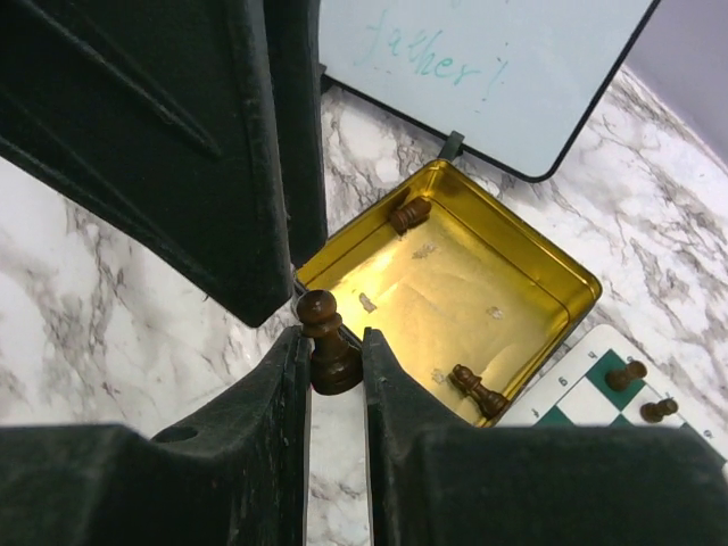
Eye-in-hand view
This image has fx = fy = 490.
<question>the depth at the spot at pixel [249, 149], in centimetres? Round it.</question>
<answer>Roughly 9cm</answer>
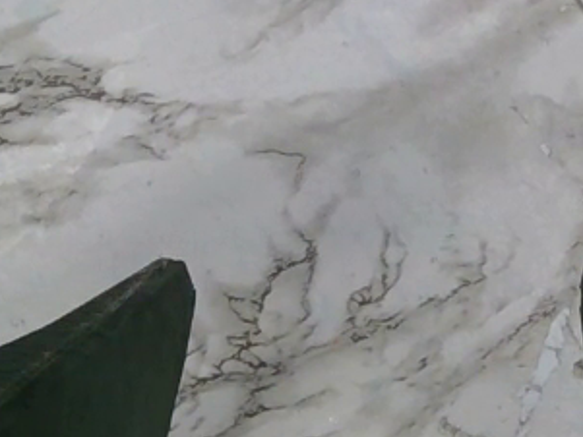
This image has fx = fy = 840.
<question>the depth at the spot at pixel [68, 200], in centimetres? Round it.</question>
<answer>Roughly 25cm</answer>
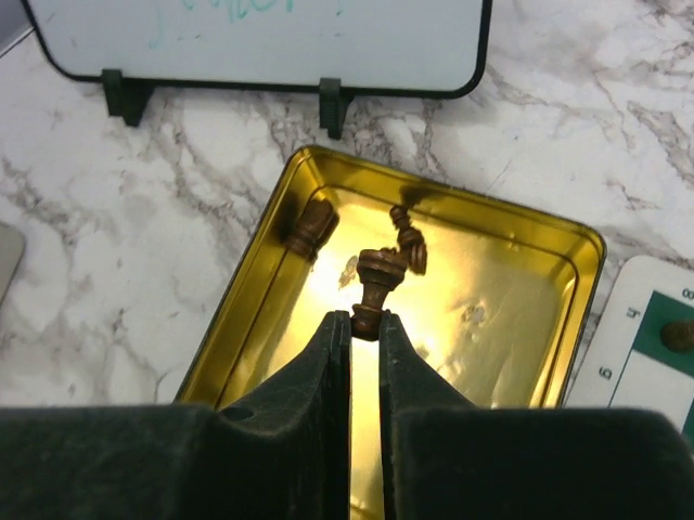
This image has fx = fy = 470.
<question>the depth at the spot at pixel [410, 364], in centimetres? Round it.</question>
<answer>Roughly 10cm</answer>
